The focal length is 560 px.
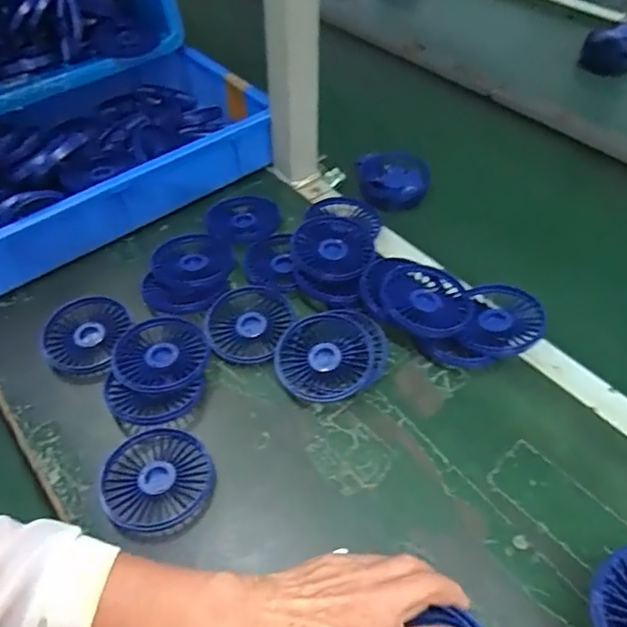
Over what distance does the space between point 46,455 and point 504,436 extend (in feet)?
1.293

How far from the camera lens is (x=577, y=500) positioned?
0.438 metres

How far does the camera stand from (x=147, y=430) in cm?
48.2

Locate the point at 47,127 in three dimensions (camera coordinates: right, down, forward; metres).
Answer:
(-0.346, -0.242, 0.724)

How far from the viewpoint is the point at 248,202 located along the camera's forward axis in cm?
67.0

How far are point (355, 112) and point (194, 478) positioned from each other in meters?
0.648

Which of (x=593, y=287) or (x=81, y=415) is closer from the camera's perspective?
(x=81, y=415)

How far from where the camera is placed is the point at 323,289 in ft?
1.821

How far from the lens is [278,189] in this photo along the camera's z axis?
696mm

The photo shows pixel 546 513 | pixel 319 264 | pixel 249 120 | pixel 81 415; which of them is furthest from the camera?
pixel 249 120

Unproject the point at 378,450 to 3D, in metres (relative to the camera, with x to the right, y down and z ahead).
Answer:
(0.055, 0.115, 0.470)

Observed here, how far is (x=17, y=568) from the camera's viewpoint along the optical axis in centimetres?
33.0

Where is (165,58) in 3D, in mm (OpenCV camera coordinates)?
(-201, -346, 757)

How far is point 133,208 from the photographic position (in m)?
0.627

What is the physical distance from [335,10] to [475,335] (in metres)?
1.005

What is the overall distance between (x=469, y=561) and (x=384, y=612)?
0.100 metres

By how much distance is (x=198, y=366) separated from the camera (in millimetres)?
510

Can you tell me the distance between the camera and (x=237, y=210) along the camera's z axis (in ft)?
2.178

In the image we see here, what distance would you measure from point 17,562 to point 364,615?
21.0 cm

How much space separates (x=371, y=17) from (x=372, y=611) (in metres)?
1.253

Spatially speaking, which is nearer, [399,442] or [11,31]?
[399,442]

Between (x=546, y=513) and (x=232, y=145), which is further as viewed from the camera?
(x=232, y=145)

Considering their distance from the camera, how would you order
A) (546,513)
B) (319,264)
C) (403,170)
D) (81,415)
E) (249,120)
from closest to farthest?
(546,513) → (81,415) → (319,264) → (249,120) → (403,170)
